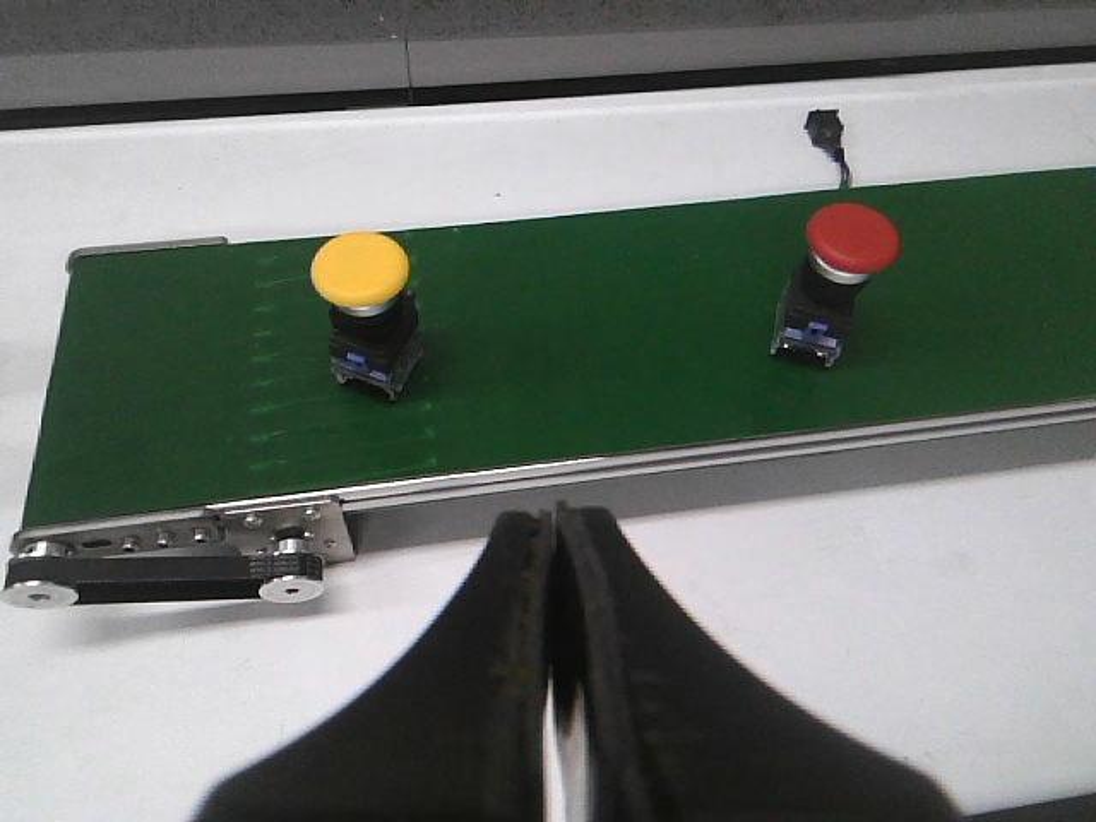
Input: Which direction, left or right, is a sideways-moving arm going if it passes over the yellow button at column 360, row 269 before the round red mushroom-cap push button at column 853, row 238?
Output: Right.
Input: Facing the same way as the lens, would the yellow button at column 360, row 269 be off to your right or left?
Output: Left.
